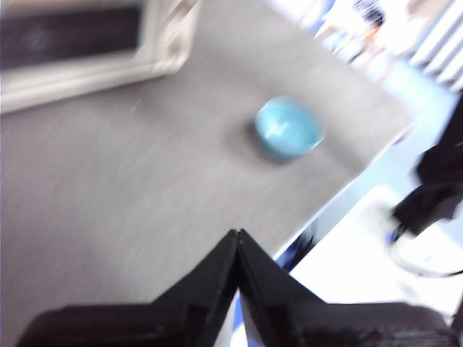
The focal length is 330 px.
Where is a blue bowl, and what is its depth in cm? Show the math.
Location: (290, 129)
Edge pixels: (265, 104), (311, 150)
Span in the image = sqrt((311 - 265)^2 + (150 - 104)^2) = 65 px
Real span ≈ 12.1 cm
Depth = focal length * real span / span in the image = 330 * 12.1 / 65 = 61.4 cm
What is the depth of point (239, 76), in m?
0.726
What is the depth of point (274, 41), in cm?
86.6
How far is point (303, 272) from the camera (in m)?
0.475
